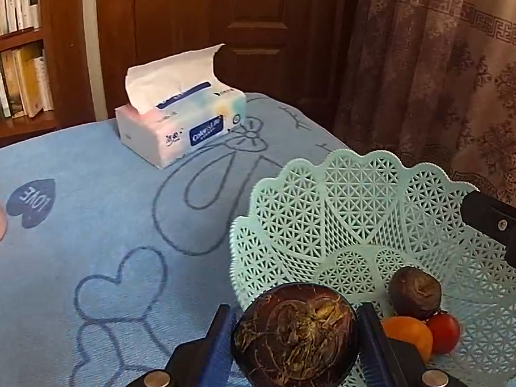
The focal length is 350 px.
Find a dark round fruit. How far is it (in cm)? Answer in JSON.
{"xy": [294, 339], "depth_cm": 10.1}
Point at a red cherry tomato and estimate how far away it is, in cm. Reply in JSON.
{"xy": [442, 324], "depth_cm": 20.7}
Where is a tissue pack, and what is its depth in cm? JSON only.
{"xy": [180, 124], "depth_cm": 32.8}
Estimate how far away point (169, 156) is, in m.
0.33
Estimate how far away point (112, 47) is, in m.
0.88
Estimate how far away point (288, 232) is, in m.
0.26
